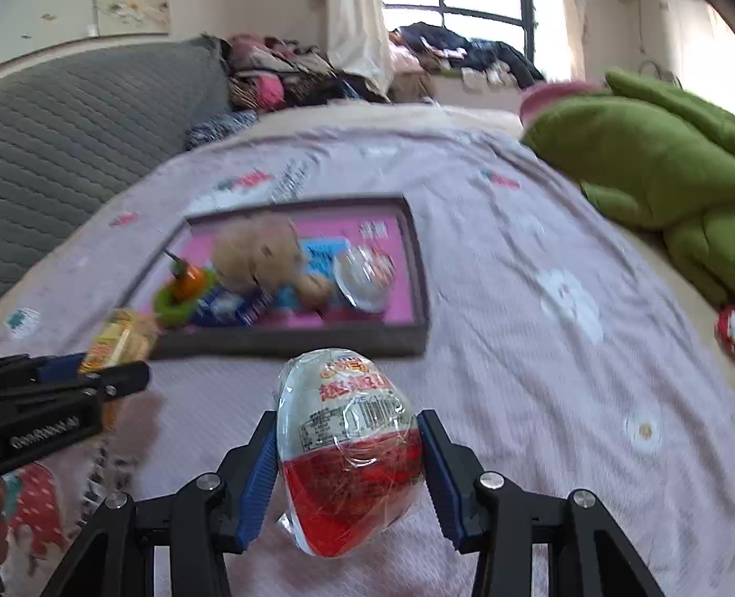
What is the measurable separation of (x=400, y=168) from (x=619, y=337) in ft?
1.466

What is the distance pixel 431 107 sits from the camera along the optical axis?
1.304 m

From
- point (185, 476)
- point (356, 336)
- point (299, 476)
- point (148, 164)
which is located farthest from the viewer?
point (148, 164)

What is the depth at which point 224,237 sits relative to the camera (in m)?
0.248

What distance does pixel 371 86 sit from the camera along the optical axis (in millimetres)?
1914

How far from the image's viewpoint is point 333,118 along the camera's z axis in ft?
3.681

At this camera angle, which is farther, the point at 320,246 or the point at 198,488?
the point at 320,246

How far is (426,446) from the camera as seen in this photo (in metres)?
0.093

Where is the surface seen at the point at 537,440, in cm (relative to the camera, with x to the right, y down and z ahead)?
(10.9, 8.6, 17.1)

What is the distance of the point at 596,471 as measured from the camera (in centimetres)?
14.3

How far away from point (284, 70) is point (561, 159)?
1.676m

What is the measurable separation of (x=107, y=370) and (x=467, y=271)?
0.311 metres

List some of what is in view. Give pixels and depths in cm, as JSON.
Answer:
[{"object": "tray", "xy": [296, 343], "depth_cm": 23.3}, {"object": "red-and-white egg-shaped toy pack", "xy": [349, 441], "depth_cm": 8.9}]

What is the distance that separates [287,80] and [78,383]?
6.515 ft

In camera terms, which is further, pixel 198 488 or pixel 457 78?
pixel 457 78

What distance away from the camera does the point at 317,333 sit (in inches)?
8.94

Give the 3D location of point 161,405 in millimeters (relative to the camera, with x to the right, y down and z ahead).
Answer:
(-160, 79, 206)

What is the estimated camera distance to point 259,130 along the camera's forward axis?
3.559 ft
